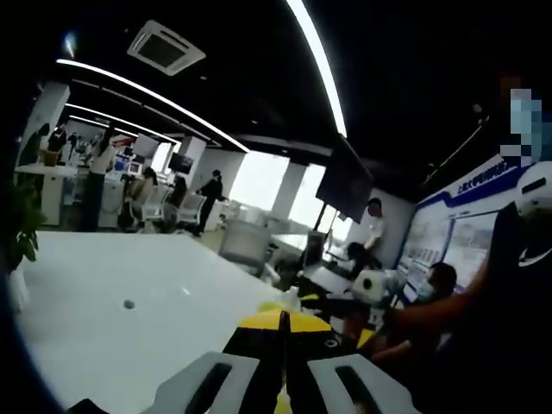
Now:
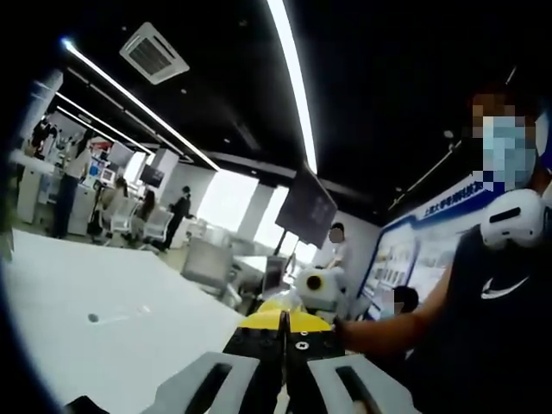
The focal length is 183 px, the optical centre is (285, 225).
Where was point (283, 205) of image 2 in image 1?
[322, 181]
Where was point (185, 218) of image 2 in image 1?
[217, 201]
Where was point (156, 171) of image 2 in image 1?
[184, 158]
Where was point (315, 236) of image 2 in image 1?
[354, 210]
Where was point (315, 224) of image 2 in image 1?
[354, 197]
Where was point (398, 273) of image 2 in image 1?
[433, 252]
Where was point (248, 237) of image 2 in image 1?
[283, 216]
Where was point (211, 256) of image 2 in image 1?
[247, 236]
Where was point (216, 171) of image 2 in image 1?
[245, 152]
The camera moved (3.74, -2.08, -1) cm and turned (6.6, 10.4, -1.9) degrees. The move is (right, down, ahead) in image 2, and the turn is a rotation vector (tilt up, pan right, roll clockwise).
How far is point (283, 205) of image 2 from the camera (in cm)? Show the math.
In image 1: (322, 181)
Lens distortion: small
Without the rotation = (322, 181) rotated by (-6.6, -10.4, 1.9) degrees = (289, 204)
Parallax in x = 289 - 283 = 6 px, too small to triangulate
Depth ≈ 86.1 cm
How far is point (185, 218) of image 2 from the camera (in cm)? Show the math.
In image 1: (217, 201)
Lens distortion: too large to triangulate
Depth ≈ 386.6 cm
